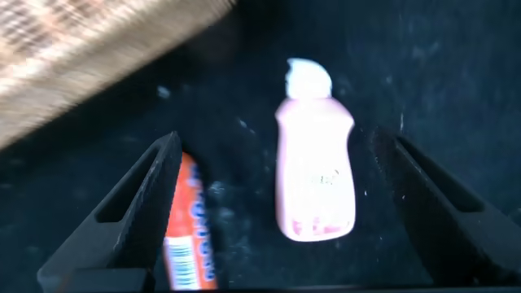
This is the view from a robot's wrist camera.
Query: Measure longest side of the bottle at pixel x=315, y=186. I need it in cm. Just the number.
Result: 11.6
Query: Does a 10 centimetres opening suffice to grasp the bottle at pixel x=315, y=186 across its width? (yes/no)
Result: Yes
